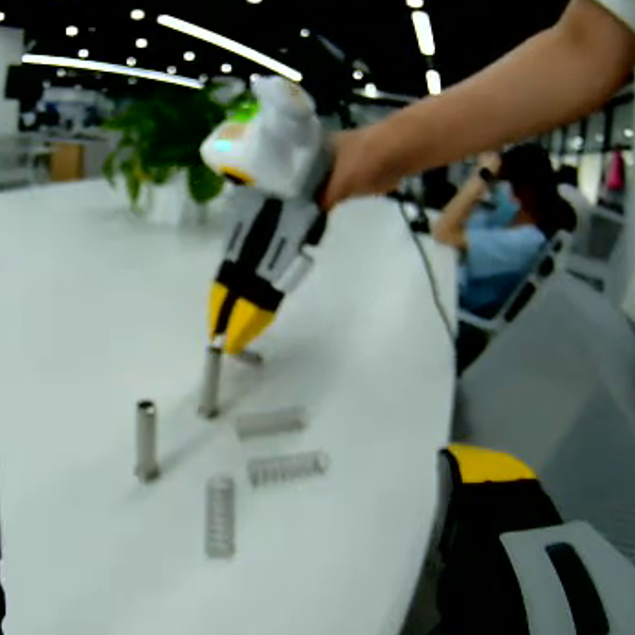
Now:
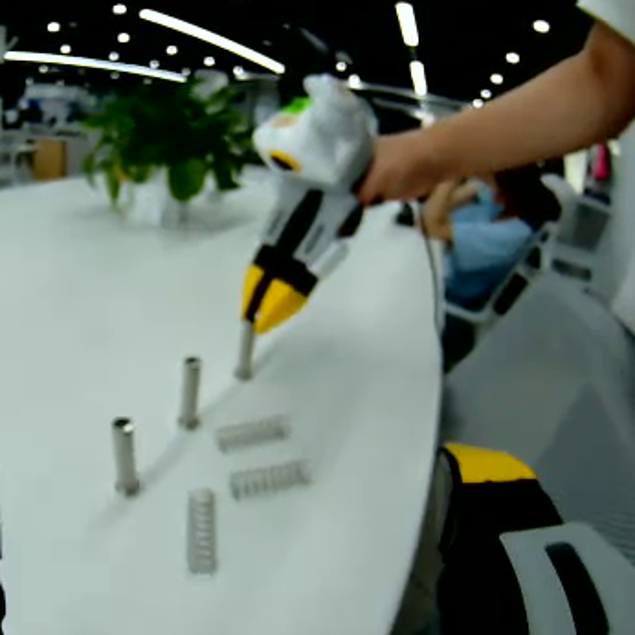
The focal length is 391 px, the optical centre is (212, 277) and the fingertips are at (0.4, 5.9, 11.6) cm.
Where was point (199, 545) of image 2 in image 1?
[215, 531]
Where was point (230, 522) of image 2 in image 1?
[247, 508]
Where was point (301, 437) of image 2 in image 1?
[318, 429]
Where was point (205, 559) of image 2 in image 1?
[222, 545]
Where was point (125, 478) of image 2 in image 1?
[146, 461]
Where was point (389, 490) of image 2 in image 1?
[402, 483]
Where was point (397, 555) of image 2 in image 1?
[408, 545]
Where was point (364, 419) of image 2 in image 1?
[377, 414]
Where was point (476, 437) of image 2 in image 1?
[485, 438]
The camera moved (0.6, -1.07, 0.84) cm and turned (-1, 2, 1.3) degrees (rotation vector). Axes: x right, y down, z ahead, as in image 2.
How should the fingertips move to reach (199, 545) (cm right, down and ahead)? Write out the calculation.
Same point in image 1: (215, 531)
Lens distortion: too large to triangulate
Depth ≈ 18.1 cm
Right of the camera ≈ -0.7 cm
Down from the camera ≈ 15.0 cm
Offset = (right, down, depth) - fingertips = (-0.7, 15.0, 18.1) - (0.4, 5.9, 11.6) = (-1.1, 9.1, 6.5) cm
Would closing now pinch that exact spot? no
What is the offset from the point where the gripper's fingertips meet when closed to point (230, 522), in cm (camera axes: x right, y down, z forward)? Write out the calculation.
Same point in image 1: (247, 508)
Lens distortion: too large to triangulate
Depth ≈ 19.9 cm
Right of the camera ≈ 1.1 cm
Down from the camera ≈ 14.5 cm
Offset = (right, down, depth) - fingertips = (1.1, 14.5, 19.9) - (0.4, 5.9, 11.6) = (0.7, 8.6, 8.3) cm
Would closing now pinch that exact spot? no
